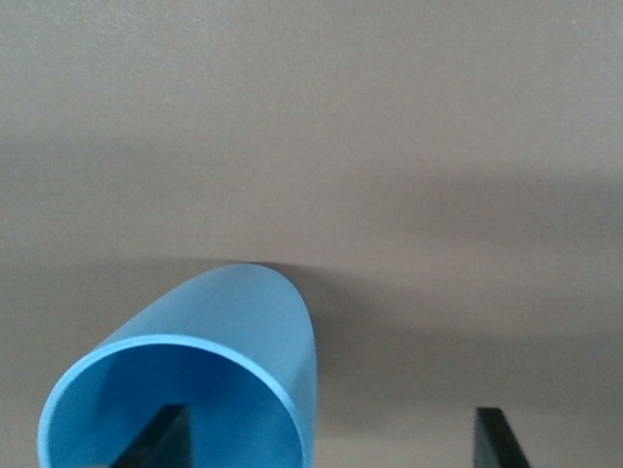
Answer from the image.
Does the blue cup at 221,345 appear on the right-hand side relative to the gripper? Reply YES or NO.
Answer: NO
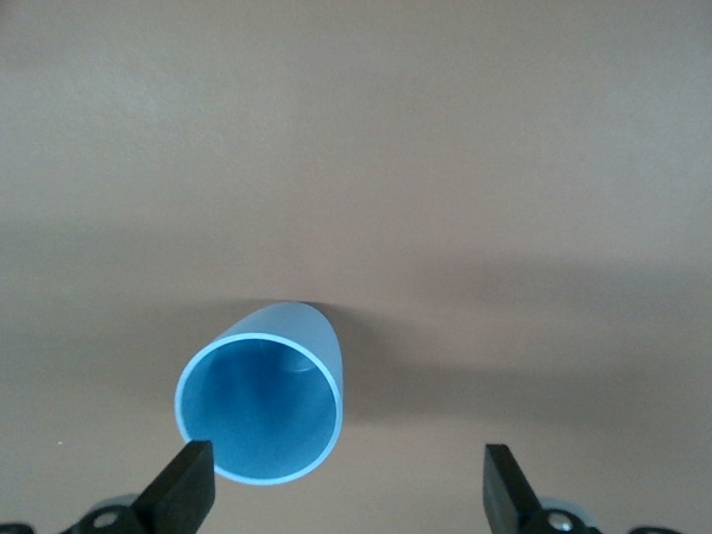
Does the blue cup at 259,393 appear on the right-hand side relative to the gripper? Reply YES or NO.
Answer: NO
